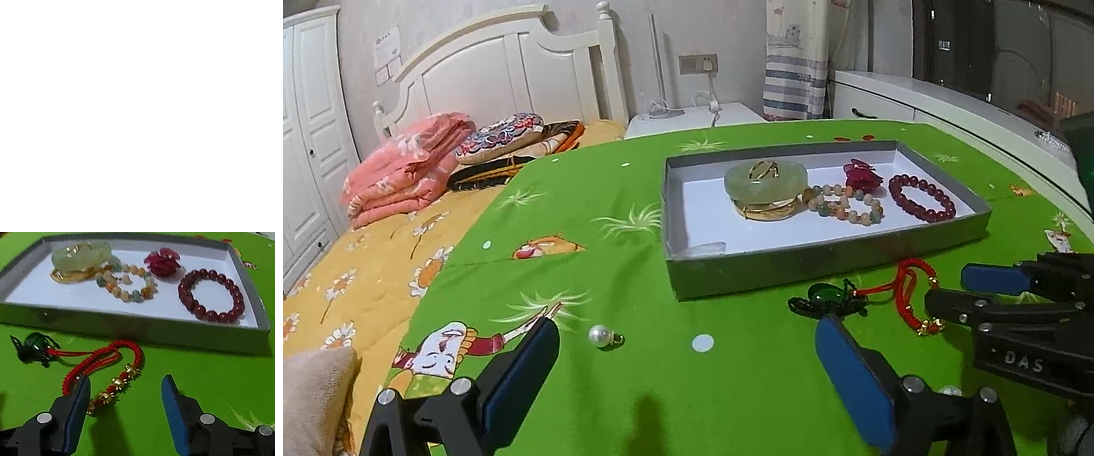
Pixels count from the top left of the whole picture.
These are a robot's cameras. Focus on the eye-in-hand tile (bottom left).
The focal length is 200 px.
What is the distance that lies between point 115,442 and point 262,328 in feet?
0.427

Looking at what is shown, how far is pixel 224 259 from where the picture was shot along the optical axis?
9.76 inches

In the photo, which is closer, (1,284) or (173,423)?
(173,423)

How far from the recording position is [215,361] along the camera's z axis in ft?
0.496

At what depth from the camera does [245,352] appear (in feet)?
0.497

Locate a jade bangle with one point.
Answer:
[81,255]

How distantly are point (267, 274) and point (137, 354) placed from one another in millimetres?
244

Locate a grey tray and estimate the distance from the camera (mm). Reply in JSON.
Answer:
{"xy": [112, 325], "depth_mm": 150}

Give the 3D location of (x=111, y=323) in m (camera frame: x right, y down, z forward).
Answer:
(-0.020, -0.015, 0.149)

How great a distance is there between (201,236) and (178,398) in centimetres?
33.6

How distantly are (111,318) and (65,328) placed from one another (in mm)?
49

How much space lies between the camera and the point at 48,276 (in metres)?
0.230

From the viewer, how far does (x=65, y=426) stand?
0.242 feet

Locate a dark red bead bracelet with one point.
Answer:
[212, 294]

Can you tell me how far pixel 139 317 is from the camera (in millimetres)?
138

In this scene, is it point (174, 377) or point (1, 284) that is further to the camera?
point (1, 284)

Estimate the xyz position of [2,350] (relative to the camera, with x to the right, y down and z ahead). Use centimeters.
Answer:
(-12.7, 0.8, 15.8)

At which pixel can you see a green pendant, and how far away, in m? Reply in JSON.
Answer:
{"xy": [34, 346], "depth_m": 0.151}

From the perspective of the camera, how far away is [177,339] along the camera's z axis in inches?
5.97

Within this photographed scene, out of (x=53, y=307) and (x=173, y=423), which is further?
(x=53, y=307)

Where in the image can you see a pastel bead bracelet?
(128, 283)

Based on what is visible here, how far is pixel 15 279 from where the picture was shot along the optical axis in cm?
22.1
